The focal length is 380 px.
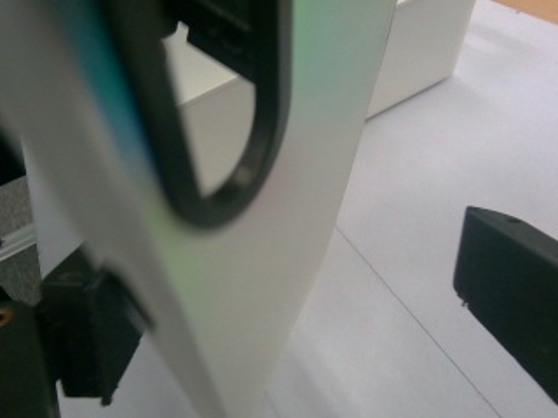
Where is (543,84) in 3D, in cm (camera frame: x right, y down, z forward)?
(21.8, -10.3, 31.3)

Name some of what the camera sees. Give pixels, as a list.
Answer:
- case (255, 288)

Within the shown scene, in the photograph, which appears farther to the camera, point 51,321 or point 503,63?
point 503,63

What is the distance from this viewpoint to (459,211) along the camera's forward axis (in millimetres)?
252

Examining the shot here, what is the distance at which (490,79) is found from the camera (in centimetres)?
32.7

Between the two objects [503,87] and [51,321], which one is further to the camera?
[503,87]

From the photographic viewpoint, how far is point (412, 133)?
30.2 centimetres

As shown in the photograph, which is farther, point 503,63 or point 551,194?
point 503,63

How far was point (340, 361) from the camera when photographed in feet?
0.679

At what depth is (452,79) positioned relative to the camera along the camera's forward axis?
1.098 ft

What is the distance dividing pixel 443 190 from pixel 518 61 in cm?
16.8

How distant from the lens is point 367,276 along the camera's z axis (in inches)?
9.26

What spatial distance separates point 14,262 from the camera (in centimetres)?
121.0

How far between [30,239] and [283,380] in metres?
1.343

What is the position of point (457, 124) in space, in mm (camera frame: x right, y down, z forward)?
(141, -67, 300)

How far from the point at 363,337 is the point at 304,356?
0.035 m

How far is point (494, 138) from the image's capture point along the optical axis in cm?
28.6

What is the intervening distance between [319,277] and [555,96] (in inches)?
9.62
